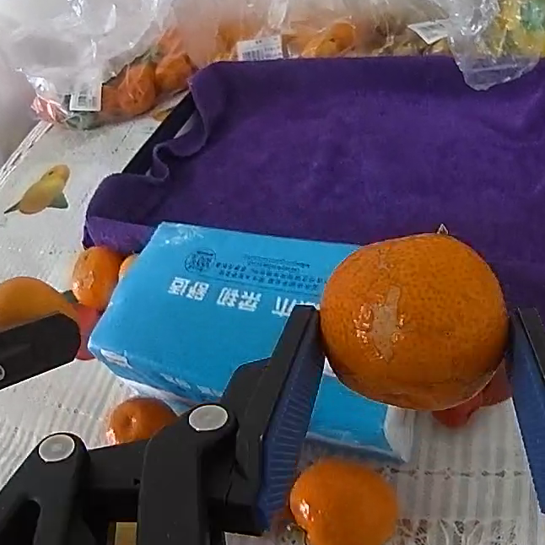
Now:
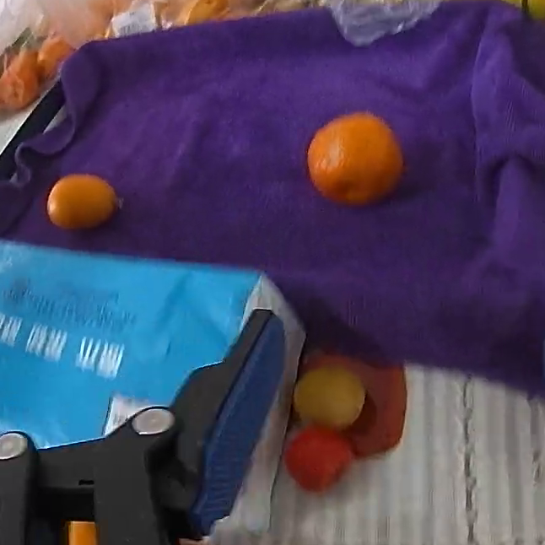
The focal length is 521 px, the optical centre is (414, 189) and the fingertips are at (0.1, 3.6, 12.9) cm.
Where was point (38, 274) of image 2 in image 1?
[221, 247]
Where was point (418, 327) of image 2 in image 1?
[529, 306]
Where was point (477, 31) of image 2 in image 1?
out of view
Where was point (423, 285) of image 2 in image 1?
[530, 277]
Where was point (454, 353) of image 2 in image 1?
out of view
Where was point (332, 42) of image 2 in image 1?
[445, 85]
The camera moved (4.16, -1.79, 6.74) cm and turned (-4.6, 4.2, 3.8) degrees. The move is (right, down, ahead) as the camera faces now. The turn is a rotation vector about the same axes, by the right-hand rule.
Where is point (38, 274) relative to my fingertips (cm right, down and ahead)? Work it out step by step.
In image 1: (221, 247)
Lens distortion: too large to triangulate
Depth: about 16.8 cm
Right of the camera: about -15.2 cm
Down from the camera: about 3.4 cm
From the fingertips = (right, down, depth) - fingertips = (-15.2, 3.4, 16.8) - (0.1, 3.6, 12.9) = (-15.3, -0.2, 3.9) cm
Would closing now pinch that exact spot? no
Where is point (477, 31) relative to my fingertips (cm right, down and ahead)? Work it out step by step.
In image 1: out of view, so can't triangulate
Depth: about 30.8 cm
Right of the camera: about 3.9 cm
Down from the camera: about -9.7 cm
From the fingertips = (right, down, depth) - fingertips = (3.9, -9.7, 30.8) - (0.1, 3.6, 12.9) = (3.8, -13.3, 17.9) cm
Would closing now pinch that exact spot? no
